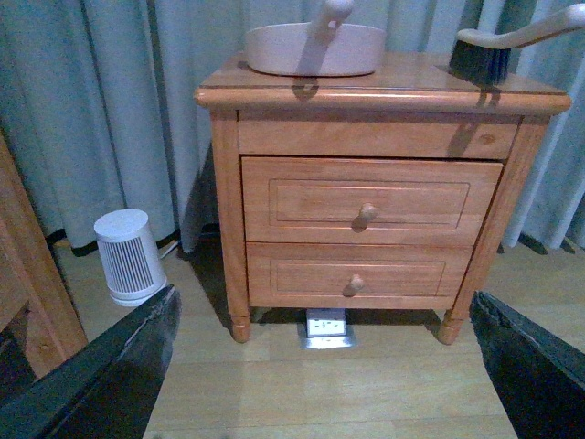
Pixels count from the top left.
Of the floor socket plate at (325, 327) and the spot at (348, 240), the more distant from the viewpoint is the floor socket plate at (325, 327).
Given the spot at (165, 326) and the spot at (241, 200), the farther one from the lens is the spot at (241, 200).
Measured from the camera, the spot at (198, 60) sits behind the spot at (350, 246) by 14.6 centimeters.
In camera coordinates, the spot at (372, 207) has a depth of 54.7 centimeters.
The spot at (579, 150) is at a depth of 79.6 centimeters.
